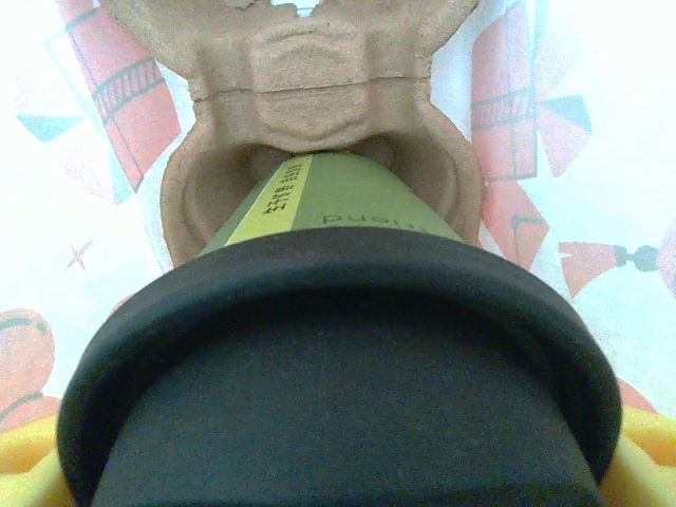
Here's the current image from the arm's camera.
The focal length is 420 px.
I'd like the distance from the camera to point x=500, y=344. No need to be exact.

6 centimetres

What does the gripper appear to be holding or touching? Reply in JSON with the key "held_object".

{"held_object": "green cup with a black lid"}

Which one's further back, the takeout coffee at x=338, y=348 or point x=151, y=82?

point x=151, y=82

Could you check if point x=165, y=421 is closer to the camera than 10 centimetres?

yes

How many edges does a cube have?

12 edges

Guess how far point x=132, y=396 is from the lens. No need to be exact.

6 centimetres

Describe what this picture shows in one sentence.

A green cup with a black lid is seen from above between yellow gripper fingers, with a brown molded pulp carrier behind it on a white surface printed with pale red and teal designs.

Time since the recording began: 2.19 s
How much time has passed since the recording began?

2.19 s

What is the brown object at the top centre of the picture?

A molded pulp cup carrier

